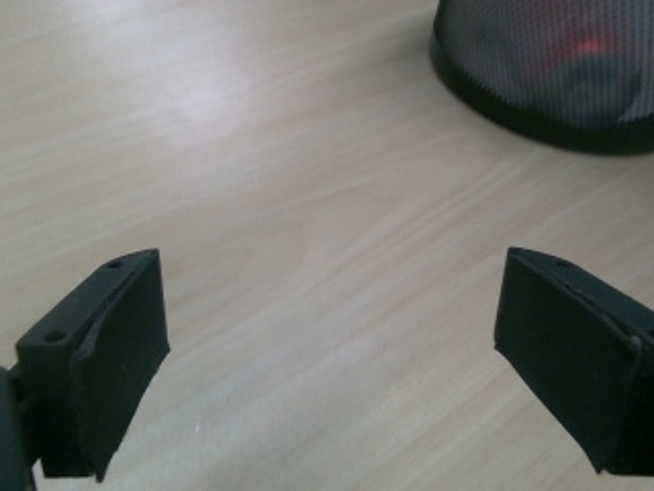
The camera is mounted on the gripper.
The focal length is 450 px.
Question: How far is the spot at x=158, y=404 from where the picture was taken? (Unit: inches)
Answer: It's 6.4 inches away.

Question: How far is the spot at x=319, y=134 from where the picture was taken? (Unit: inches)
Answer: It's 10.5 inches away.

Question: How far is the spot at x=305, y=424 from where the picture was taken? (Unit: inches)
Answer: It's 6.6 inches away.

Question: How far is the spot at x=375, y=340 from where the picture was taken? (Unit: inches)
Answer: It's 7.6 inches away.

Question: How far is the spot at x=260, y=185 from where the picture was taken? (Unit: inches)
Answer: It's 9.3 inches away.

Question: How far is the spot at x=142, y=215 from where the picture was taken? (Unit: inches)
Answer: It's 8.5 inches away.

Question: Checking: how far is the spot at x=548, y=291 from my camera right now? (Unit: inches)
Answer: Estimated at 3.4 inches.

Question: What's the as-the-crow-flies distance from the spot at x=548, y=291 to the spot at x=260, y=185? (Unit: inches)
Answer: I get 6.8 inches.

